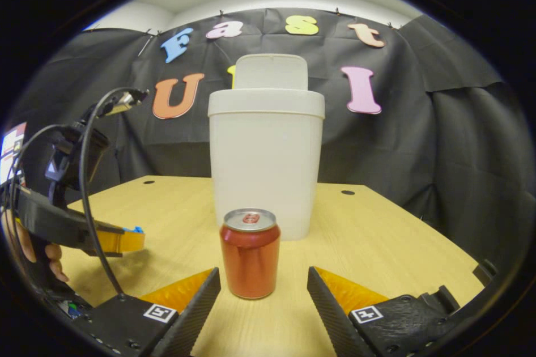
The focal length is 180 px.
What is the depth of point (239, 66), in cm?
37.8
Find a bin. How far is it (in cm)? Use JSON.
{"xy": [266, 158], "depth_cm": 28.7}
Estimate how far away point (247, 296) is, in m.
0.18
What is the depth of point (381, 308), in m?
0.06
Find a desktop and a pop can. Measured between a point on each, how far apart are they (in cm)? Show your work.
Desktop: pixel (383, 249), depth ≈ 28.6 cm
Pop can: pixel (250, 253), depth ≈ 16.4 cm
Offset across the image ≈ 25.4 cm
Depth offset = 28.6 - 16.4 = 12.2 cm
Straight-line distance = sqrt(offset across the image^2 + depth offset^2) = sqrt(25.4^2 + 12.2^2) = 28.2 cm
